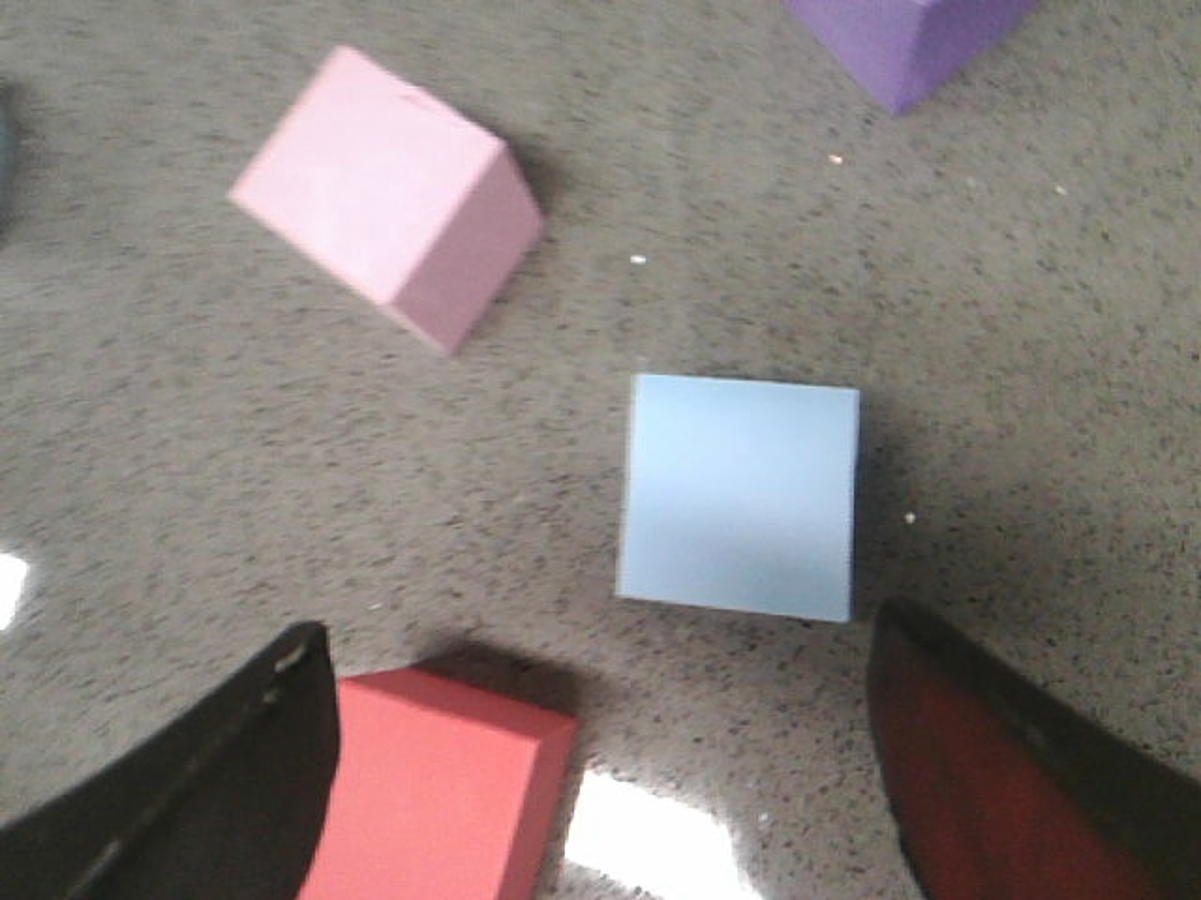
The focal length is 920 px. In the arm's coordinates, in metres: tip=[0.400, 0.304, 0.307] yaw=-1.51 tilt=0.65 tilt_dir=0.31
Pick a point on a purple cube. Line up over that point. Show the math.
Purple cube: at (903, 47)
Going straight down, the gripper lands at: (725, 679)
Gap right in the image ~ 0.067 m
Gap up in the image ~ 0.182 m
Image right, in the arm's axes = (cos(yaw), sin(yaw)) = (cos(-1.51), sin(-1.51)) = (0.061, -0.998)
Image up, in the arm's axes = (-sin(yaw), cos(yaw)) = (0.998, 0.061)
Move = gap right * image right + gap up * image up = 0.067 * (0.061, -0.998) + 0.182 * (0.998, 0.061) = (0.186, -0.056) m
Target = tip + move = (0.400, 0.304) + (0.186, -0.056) = (0.586, 0.248) m
Distance to move = sqrt(0.186**2 + (-0.056)**2) = 0.194 m
Lined up already (within 0.02 m)? 0.194 >= 0.02, so no
